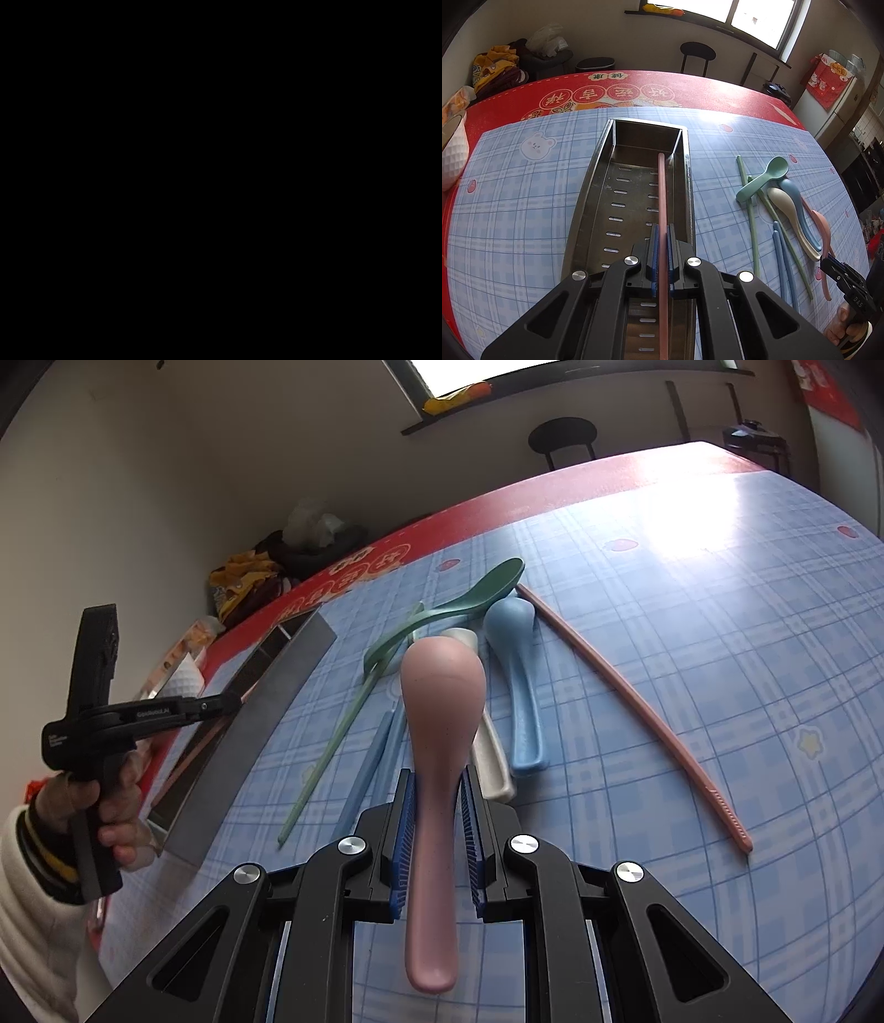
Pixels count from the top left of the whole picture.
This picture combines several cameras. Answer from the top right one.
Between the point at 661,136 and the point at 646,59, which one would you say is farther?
the point at 646,59

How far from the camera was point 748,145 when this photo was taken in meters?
0.278

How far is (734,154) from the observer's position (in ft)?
0.832

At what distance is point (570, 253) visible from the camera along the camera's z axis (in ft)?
0.331

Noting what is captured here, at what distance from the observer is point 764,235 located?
0.596 feet

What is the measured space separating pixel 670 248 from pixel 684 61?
1209 mm

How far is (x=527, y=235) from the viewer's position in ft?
0.428

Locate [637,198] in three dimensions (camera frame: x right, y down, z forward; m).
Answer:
(-0.026, 0.015, 0.180)

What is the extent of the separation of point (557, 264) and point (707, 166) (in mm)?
215

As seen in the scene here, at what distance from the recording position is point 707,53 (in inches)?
33.49

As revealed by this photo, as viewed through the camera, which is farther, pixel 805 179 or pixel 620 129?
pixel 805 179

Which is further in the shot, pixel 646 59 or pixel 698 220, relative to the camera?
pixel 646 59

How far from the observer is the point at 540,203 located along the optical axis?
15.2cm

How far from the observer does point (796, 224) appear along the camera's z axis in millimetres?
188

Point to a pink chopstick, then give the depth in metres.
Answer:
(662, 199), 0.148 metres

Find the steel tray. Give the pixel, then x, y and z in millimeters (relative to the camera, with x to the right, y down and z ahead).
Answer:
[586,205], at (-61, 17, 128)

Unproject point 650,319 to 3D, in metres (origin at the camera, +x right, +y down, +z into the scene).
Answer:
(-0.010, 0.118, 0.115)

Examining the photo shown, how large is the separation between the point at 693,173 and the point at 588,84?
1.016ft

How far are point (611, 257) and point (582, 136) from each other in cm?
16.8
